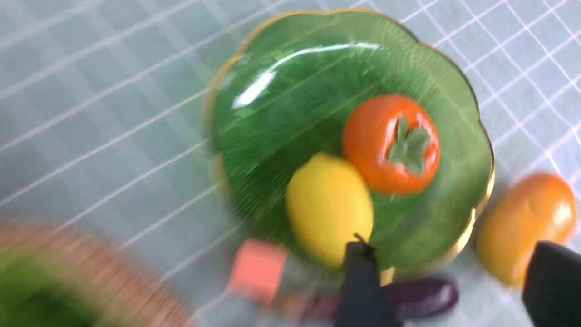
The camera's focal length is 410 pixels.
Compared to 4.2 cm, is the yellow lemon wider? yes
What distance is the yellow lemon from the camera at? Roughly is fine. about 30 cm
